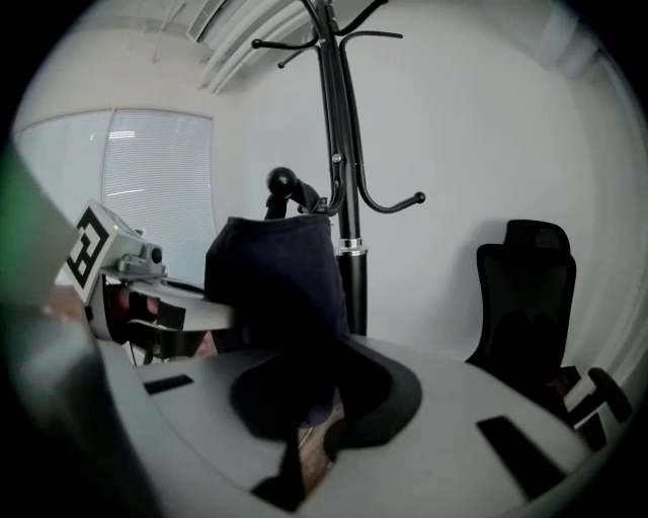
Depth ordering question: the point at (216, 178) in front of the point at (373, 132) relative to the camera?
No.
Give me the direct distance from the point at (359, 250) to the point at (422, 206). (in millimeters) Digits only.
638
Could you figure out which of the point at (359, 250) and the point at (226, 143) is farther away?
point at (226, 143)
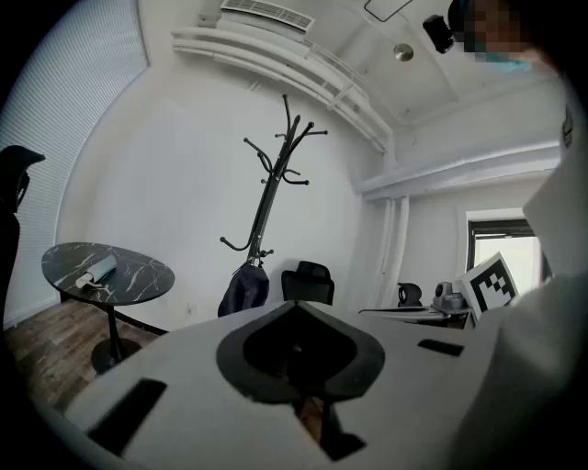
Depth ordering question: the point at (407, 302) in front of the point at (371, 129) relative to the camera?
Yes.
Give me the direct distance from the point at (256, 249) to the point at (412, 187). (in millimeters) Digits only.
1584
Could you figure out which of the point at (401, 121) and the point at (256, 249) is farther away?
point at (401, 121)
